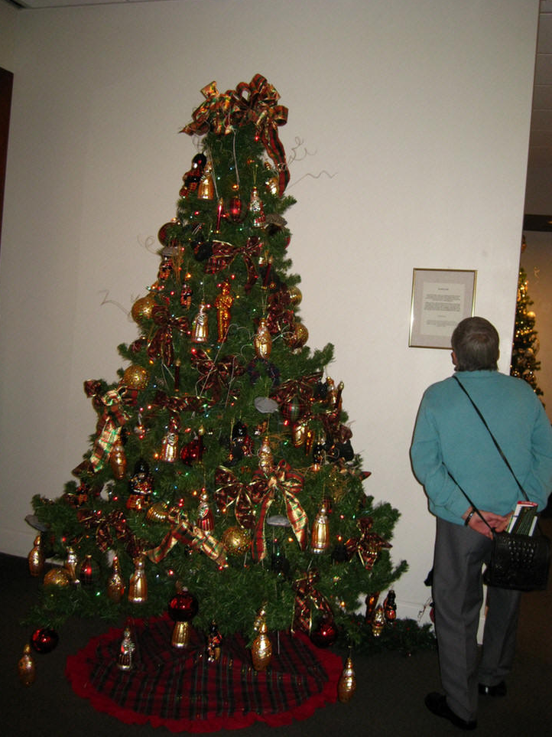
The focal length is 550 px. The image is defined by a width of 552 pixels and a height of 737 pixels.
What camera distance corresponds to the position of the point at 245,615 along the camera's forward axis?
2.10m

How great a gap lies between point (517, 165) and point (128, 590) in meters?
2.69

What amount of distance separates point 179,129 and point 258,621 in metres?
2.64

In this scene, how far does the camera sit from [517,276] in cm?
275

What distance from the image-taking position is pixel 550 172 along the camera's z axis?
19.8 ft

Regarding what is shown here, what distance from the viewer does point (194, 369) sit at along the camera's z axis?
7.63 ft

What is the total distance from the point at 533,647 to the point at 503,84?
2872 millimetres

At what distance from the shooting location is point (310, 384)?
7.62 feet

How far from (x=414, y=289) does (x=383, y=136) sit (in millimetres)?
825

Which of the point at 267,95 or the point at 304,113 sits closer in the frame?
the point at 267,95

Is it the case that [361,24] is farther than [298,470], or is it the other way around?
[361,24]

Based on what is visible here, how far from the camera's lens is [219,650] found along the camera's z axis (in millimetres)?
2332

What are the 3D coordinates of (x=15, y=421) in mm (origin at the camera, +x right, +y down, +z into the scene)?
(-1684, 341, 3589)

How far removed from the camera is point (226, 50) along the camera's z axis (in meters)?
3.12

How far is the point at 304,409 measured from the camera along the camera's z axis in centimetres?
226

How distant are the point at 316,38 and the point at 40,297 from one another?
223 cm

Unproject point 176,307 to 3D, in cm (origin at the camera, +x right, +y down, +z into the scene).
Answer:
(-42, -26, 234)

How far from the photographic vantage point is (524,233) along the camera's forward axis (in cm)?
716

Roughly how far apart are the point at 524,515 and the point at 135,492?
4.94 feet

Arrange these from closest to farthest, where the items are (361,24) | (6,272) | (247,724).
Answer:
1. (247,724)
2. (361,24)
3. (6,272)

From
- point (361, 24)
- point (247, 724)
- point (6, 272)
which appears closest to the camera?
point (247, 724)

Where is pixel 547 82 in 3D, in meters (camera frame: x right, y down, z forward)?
(1.92, -2.02, 3.92)
